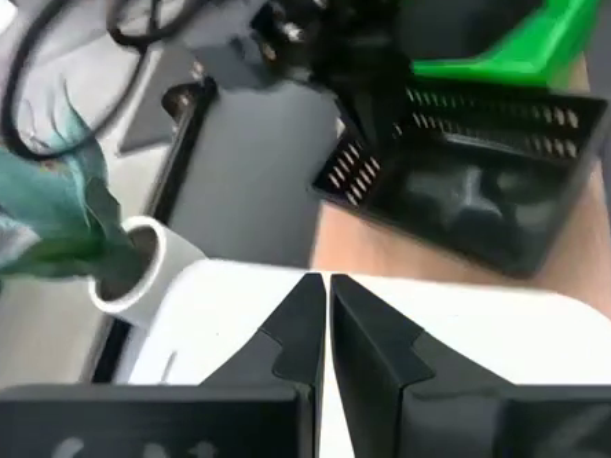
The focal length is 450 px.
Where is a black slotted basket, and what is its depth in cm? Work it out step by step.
Location: (479, 171)
Edges: (427, 241), (490, 85)
Apparent span = sqrt((490 - 427)**2 + (241 - 85)**2) = 168 px
True span ~ 10.8 cm
Depth = focal length * true span / apparent span = 450 * 10.8 / 168 = 28.9 cm
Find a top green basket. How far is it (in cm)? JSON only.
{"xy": [564, 26], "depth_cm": 25.1}
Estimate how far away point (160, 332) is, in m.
0.233
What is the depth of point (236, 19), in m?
0.182
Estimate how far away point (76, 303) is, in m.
2.018
